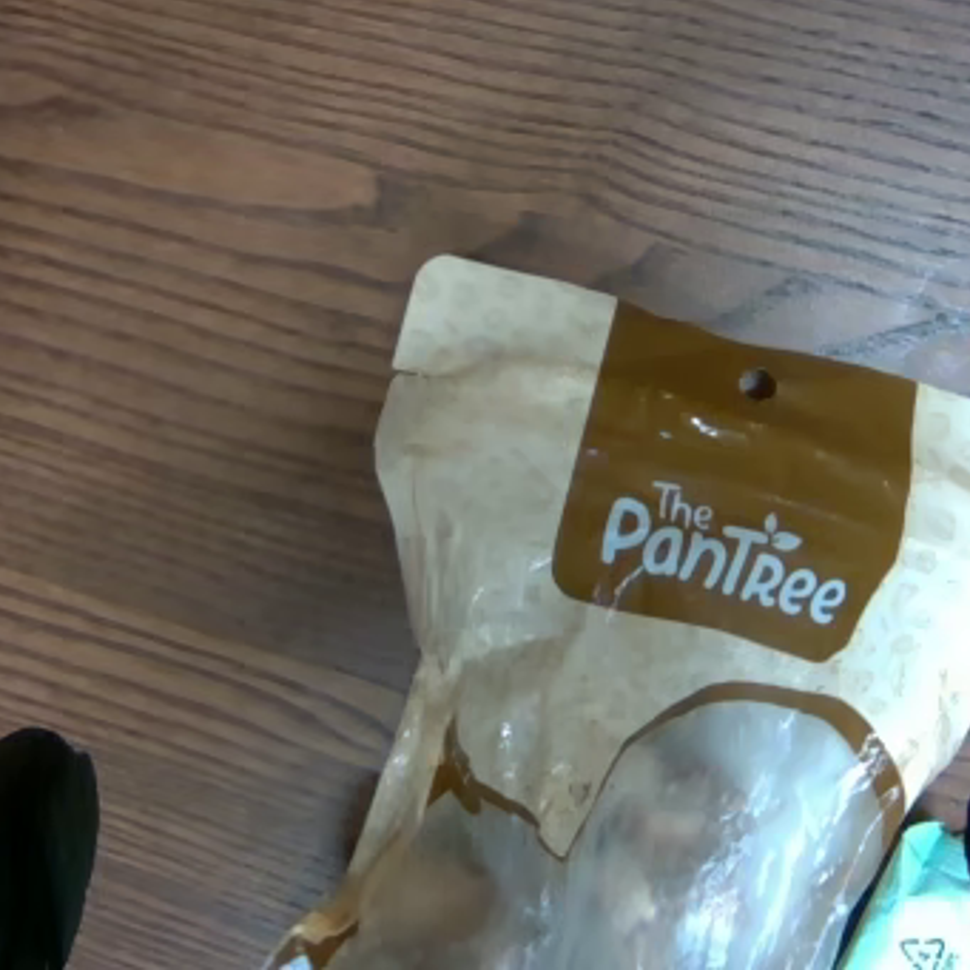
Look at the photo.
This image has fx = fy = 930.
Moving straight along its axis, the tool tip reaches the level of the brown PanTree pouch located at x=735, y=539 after 3 in.
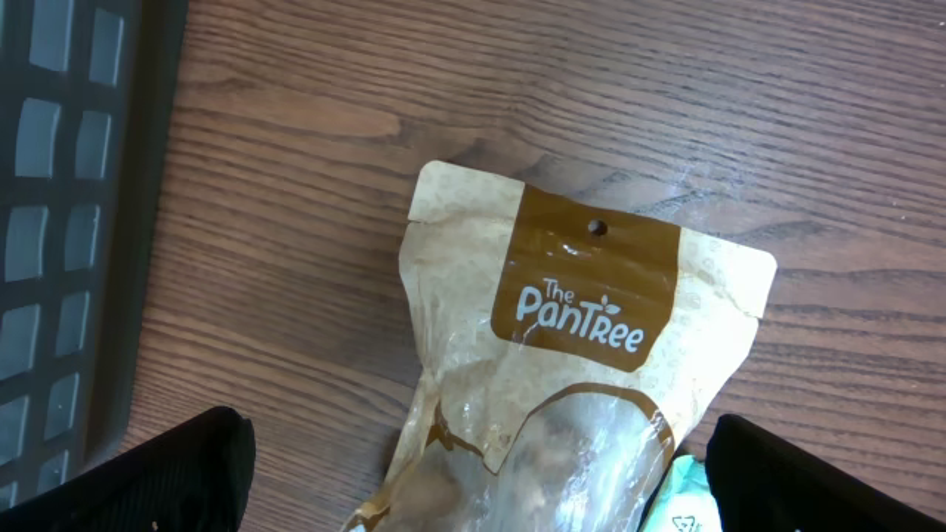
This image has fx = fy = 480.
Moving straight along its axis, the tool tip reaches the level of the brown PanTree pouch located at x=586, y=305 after 3 in.
